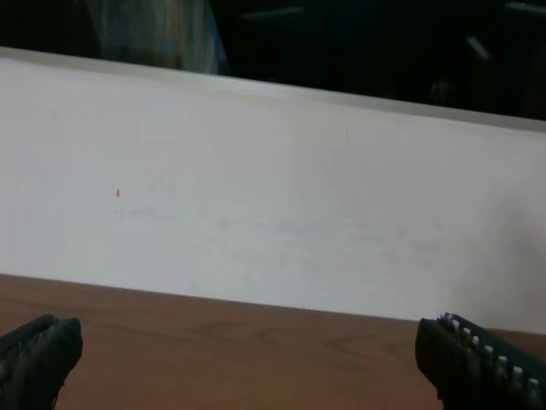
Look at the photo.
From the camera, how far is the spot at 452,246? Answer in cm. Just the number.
66.8
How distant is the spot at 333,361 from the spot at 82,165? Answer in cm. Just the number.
50.0
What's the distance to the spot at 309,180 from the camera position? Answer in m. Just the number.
0.626
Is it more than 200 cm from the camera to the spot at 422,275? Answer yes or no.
No
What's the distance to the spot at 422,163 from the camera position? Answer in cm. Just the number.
63.2
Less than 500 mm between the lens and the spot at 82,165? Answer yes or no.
No
